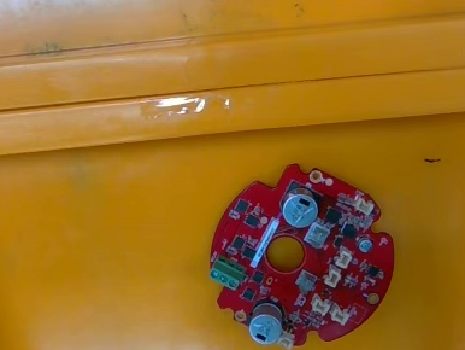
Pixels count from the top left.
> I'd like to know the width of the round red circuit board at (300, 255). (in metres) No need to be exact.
0.09 metres.
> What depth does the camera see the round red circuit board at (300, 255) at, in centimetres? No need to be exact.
25 centimetres.
